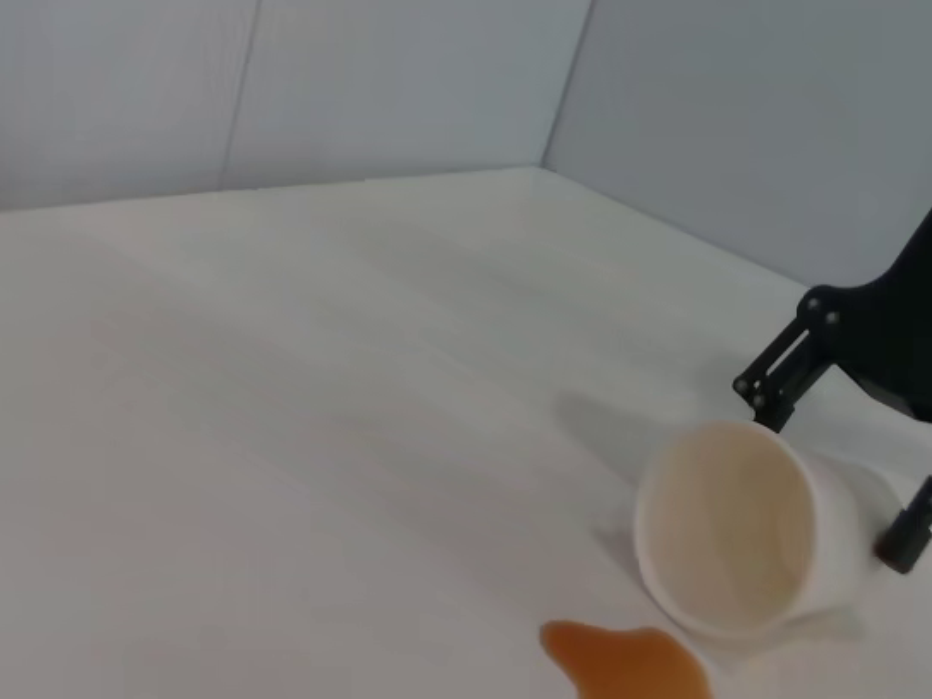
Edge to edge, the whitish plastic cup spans 8.5 centimetres.
